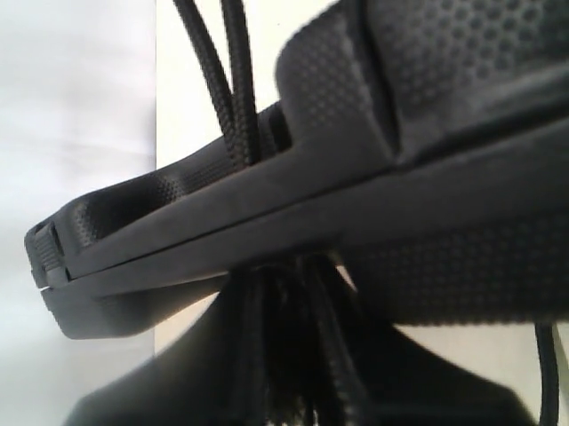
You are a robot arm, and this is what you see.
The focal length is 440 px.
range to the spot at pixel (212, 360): 68 mm
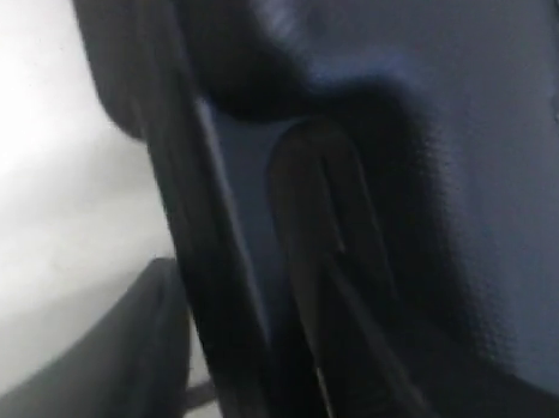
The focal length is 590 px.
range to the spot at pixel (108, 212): 227 mm
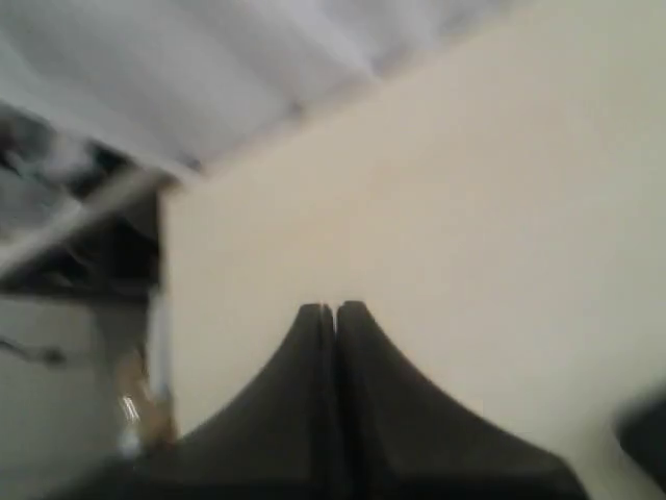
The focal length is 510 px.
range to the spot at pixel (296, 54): 453 mm
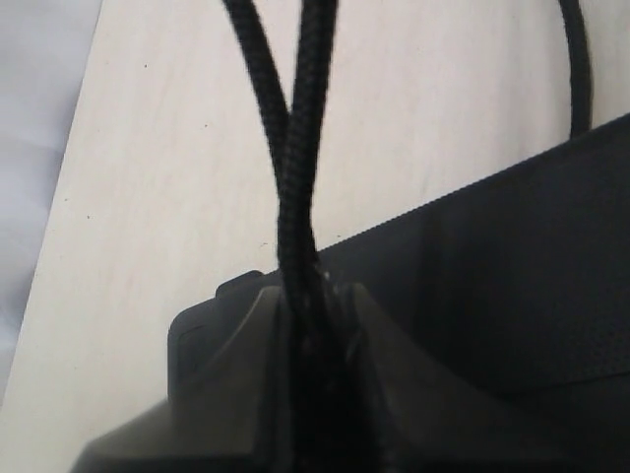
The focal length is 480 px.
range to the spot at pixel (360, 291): 110 mm
